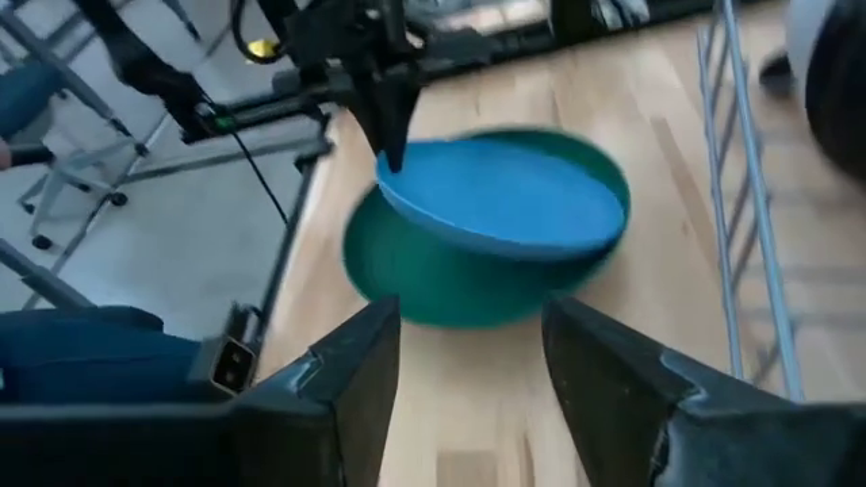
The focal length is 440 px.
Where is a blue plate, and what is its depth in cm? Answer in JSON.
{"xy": [506, 200], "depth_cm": 39.7}
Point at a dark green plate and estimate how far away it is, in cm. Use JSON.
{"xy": [464, 290], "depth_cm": 38.3}
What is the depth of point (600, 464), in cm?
7.8
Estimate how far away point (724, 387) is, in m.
0.061
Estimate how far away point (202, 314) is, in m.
1.512
